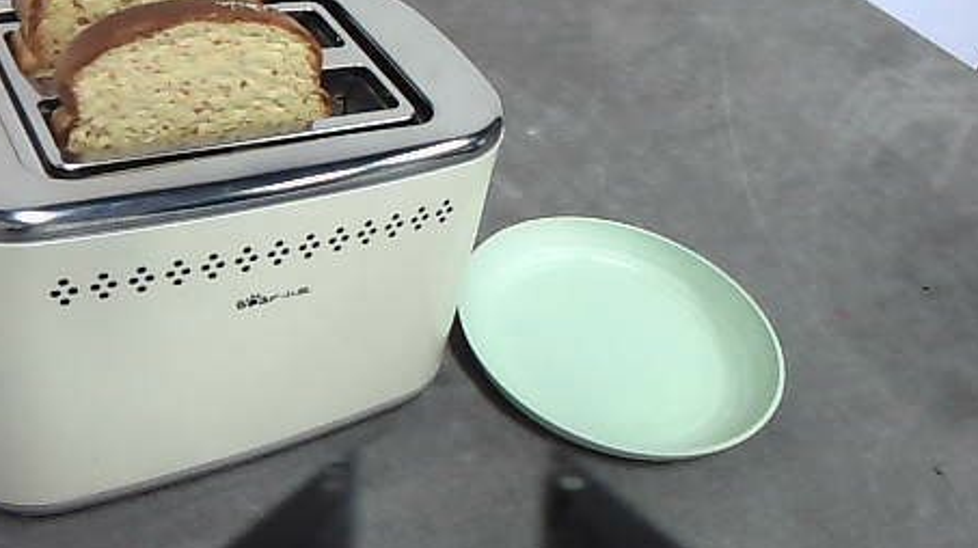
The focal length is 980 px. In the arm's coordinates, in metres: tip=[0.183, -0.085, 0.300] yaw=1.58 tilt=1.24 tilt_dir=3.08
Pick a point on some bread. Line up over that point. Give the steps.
Bread: pixel (195, 76)
Where the gripper would land: below the image
Gap right in the image ≈ -0.081 m
Gap up in the image ≈ 0.254 m
Image right, in the arm's axes = (cos(yaw), sin(yaw)) = (cos(1.58), sin(1.58)) = (-0.009, 1.000)
Image up, in the arm's axes = (-sin(yaw), cos(yaw)) = (-1.000, -0.009)
Move = gap right × image right + gap up × image up = -0.081 × (-0.009, 1.000) + 0.254 × (-1.000, -0.009) = (-0.253, -0.083) m
Target = tip + move = (0.183, -0.085) + (-0.253, -0.083) = (-0.070, -0.168) m
Length of the move = √((-0.253)² + (-0.083)²) = 0.266 m
Lined up before the move (within 0.02 m)? 0.266 ≥ 0.02, so no
